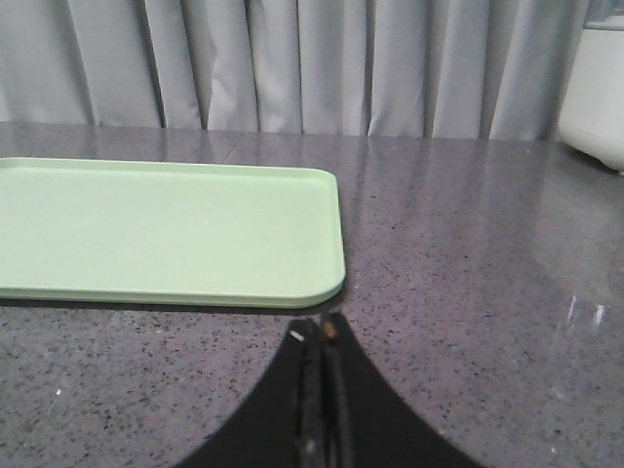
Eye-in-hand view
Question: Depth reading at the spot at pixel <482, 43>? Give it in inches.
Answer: 26.8 in

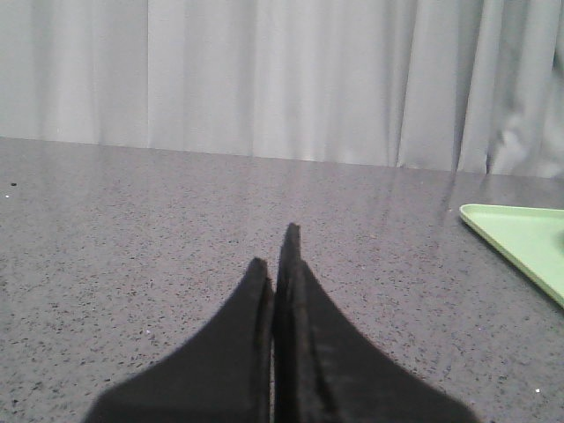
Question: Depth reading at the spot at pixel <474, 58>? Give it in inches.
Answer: 28.6 in

